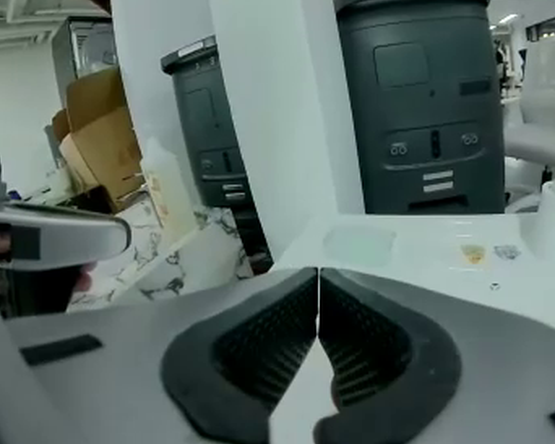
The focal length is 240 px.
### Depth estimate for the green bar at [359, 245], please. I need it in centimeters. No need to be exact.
43

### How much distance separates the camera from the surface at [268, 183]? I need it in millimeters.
562

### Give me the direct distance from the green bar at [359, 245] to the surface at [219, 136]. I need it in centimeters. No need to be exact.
75

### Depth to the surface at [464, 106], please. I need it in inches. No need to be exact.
21

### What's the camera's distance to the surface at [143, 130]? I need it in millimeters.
1097

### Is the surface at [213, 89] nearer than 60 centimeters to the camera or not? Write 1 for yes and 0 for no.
0

